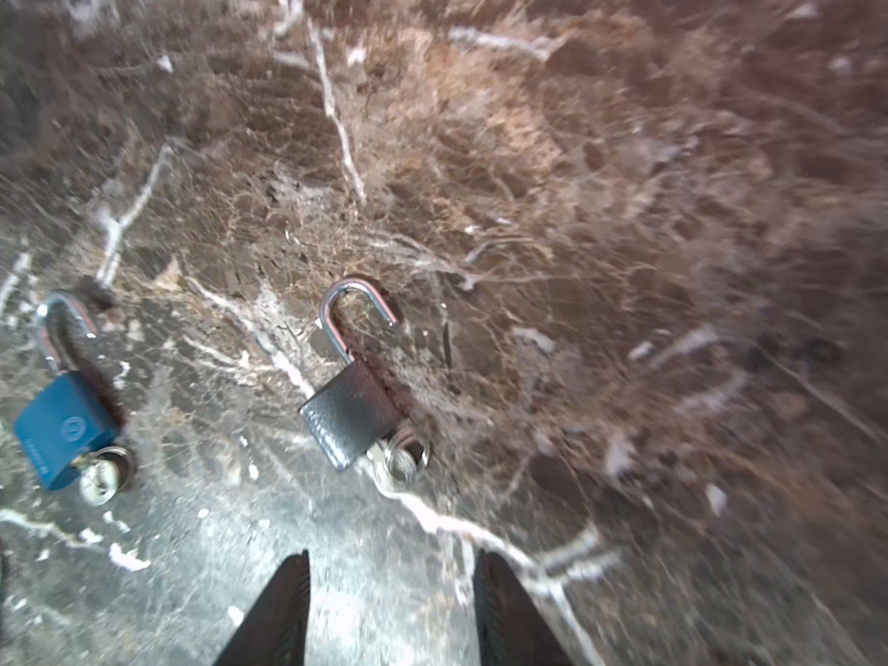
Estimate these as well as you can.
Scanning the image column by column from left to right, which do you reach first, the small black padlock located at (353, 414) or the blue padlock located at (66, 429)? The blue padlock.
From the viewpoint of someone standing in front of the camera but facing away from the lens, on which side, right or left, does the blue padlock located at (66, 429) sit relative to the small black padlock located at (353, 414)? Left.
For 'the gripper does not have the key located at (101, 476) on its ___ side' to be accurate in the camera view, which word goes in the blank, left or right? Right.
